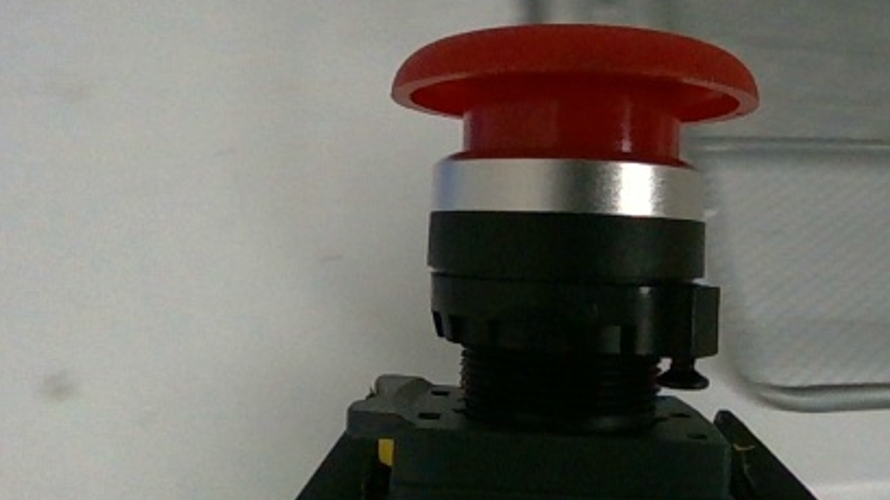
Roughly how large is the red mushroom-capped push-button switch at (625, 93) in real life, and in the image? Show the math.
Actual size ≈ 3.5 cm
Edges: (395, 86), (756, 98)
Size in pixels = √((756 - 395)² + (98 - 86)²) = 361 px
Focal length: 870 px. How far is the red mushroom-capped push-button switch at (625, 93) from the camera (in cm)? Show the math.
Depth = focal length · actual size / size in pixels = 870 · 3.5 / 361 = 8.4 cm
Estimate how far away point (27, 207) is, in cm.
31.0
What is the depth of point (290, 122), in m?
0.342
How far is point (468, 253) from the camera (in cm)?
8.4
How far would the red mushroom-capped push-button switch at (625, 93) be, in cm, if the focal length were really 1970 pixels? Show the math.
Depth = focal length · actual size / size in pixels = 1970 · 3.5 / 361 = 19.1 cm
